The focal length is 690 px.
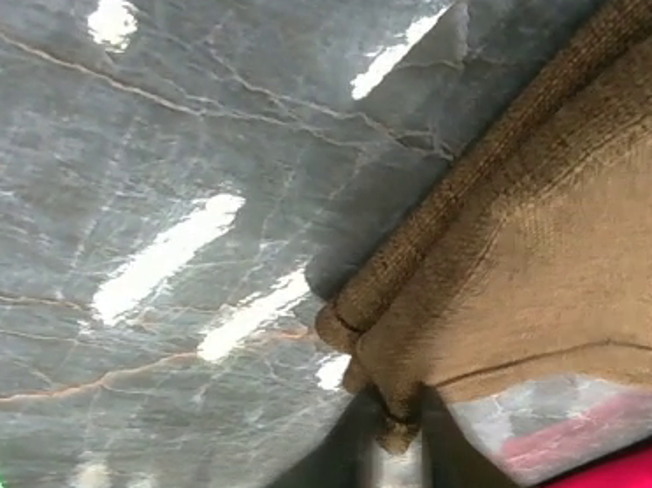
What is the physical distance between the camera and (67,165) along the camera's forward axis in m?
0.12

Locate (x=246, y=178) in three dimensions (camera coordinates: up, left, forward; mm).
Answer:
(12, 14, 127)

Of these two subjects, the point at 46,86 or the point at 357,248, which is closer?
the point at 46,86

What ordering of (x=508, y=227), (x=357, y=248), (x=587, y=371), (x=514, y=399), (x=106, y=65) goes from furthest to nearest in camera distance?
(x=514, y=399) → (x=587, y=371) → (x=357, y=248) → (x=508, y=227) → (x=106, y=65)

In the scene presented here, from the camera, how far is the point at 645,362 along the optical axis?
0.22m

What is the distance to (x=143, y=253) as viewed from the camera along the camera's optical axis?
0.14 m

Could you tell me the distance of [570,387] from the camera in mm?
252

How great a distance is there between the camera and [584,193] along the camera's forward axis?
12.1 cm

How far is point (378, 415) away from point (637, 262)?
0.08 meters

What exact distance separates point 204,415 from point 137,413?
0.065ft

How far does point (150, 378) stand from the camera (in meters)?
0.18

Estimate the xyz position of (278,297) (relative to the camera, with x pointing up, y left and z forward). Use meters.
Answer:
(-0.013, 0.011, 0.161)

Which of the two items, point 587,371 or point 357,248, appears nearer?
point 357,248

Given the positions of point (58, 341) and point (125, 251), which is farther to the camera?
point (58, 341)

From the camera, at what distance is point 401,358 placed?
0.14 meters

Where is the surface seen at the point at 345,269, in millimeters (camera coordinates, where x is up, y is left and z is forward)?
(-6, -5, 157)

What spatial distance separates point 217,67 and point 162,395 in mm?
111

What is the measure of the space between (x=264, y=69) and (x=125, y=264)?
0.175 feet

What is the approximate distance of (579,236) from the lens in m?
0.14

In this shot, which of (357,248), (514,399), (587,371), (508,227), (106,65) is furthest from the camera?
(514,399)

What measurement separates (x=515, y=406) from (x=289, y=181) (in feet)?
0.55

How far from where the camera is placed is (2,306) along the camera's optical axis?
0.14 m

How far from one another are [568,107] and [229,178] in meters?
0.06
